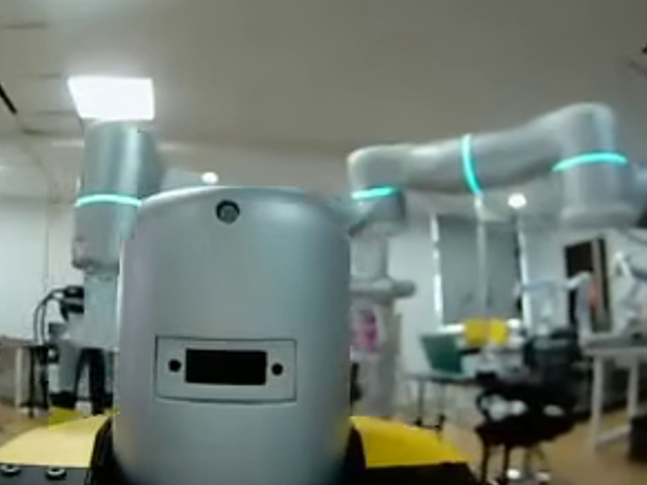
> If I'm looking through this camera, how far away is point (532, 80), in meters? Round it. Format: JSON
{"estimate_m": 3.2}
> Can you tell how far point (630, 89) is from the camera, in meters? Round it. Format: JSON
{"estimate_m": 3.2}
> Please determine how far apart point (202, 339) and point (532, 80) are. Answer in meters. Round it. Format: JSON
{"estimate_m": 3.7}
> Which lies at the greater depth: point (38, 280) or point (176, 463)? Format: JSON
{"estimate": "point (38, 280)"}
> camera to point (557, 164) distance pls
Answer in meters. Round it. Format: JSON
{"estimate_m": 0.7}
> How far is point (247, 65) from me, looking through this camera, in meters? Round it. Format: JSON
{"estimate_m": 2.9}
